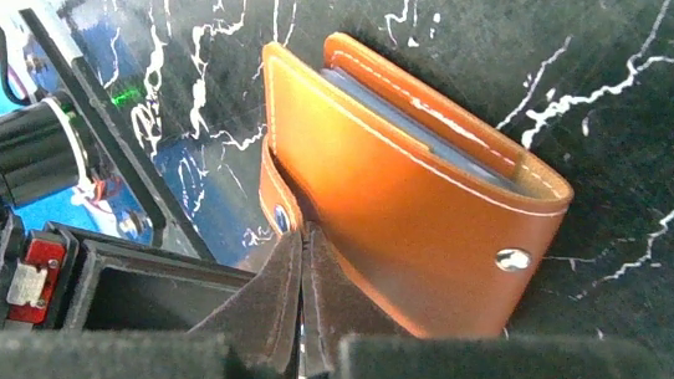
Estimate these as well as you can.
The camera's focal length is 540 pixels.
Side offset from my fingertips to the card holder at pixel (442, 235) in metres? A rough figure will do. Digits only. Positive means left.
-0.03
